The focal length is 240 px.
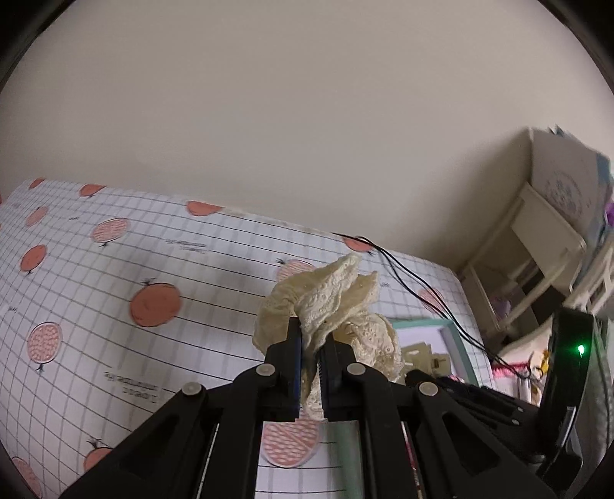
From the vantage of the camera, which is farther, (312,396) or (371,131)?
(371,131)

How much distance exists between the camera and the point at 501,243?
1.506 feet

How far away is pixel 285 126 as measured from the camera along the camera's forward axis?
1.108ft

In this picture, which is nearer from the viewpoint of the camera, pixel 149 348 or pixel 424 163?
pixel 149 348

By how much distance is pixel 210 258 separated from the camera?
12.44 inches

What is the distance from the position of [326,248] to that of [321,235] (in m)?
0.032

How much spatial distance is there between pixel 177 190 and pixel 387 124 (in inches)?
16.05

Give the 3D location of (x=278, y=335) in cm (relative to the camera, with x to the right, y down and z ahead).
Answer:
(-1.6, 4.2, 13.3)

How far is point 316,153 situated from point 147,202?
319 mm

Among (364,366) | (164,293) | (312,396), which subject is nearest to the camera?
(364,366)

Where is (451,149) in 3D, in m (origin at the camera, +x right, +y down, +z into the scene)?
(0.276, -0.217, 0.345)

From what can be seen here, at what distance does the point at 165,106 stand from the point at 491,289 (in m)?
0.923

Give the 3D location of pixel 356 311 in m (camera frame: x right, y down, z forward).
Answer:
(0.027, 0.026, 0.123)

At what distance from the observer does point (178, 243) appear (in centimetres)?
31.5

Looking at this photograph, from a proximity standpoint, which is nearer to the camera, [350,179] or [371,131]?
[371,131]

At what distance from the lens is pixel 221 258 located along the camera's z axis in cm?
32.2

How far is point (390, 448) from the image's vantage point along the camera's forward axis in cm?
4.3

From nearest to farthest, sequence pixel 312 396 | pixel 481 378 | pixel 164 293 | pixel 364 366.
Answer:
pixel 364 366 < pixel 312 396 < pixel 164 293 < pixel 481 378

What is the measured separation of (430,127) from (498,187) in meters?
0.238

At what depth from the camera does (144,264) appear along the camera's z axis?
272 mm

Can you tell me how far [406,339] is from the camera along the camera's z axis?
30.8cm

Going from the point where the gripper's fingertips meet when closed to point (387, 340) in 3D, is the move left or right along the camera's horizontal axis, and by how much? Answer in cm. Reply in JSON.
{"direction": "right", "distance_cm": 4.9}

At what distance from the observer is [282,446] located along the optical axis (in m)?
0.179

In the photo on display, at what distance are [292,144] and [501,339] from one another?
1.966ft

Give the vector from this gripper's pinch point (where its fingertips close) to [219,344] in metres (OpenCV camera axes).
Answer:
(-0.095, 0.054, 0.108)

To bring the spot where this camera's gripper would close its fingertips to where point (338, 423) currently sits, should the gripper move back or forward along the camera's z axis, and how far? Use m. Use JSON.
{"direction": "forward", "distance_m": 0.076}

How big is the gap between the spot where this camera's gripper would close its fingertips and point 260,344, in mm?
36
